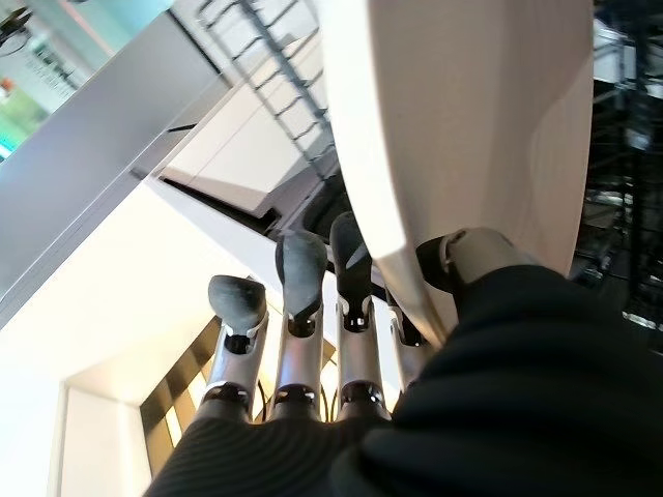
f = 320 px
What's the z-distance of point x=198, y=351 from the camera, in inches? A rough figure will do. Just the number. 53
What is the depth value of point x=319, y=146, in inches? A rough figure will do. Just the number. 18
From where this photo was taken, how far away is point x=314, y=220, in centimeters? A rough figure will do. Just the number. 47
